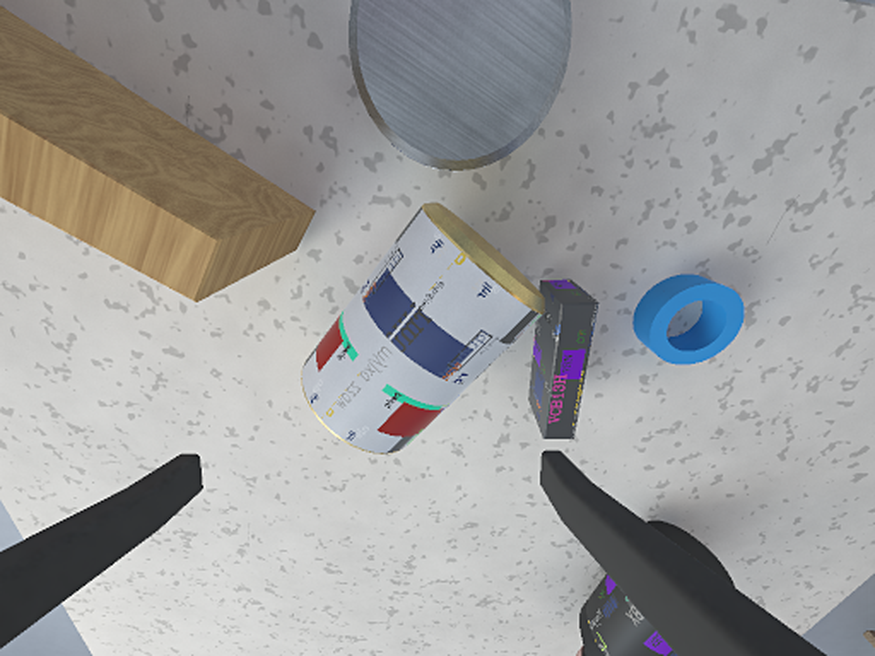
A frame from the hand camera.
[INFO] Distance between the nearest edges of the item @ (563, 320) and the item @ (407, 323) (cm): 1
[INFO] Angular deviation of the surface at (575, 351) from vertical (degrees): 90
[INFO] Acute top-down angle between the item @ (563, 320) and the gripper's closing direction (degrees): 87
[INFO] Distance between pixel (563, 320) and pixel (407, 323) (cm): 8
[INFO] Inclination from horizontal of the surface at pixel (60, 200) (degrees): 0
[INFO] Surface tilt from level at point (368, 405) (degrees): 7
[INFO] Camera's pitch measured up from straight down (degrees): 25
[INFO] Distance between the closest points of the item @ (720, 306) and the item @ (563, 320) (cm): 4
